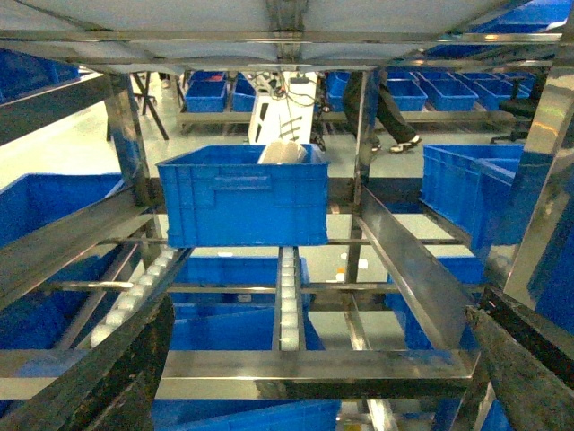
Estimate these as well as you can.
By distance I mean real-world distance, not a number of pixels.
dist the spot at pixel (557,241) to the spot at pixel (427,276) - 271 millimeters
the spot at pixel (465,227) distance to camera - 787 millimeters
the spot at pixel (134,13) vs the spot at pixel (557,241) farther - The spot at pixel (134,13)
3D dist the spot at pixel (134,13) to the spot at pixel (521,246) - 430 millimeters
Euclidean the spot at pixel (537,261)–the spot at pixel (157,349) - 341 millimeters
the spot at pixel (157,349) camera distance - 88 millimeters
